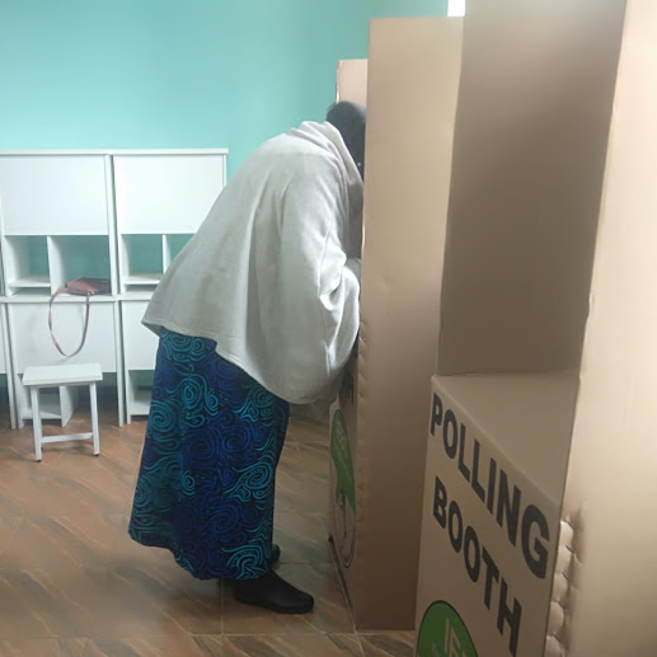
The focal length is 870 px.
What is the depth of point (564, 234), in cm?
142.7
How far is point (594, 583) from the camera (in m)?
1.198
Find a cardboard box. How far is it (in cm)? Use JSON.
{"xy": [395, 318], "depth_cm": 235.0}
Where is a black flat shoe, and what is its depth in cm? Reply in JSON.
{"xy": [273, 595], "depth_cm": 265.5}
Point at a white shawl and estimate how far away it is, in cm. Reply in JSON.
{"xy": [277, 267], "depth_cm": 238.5}
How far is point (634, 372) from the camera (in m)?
1.160
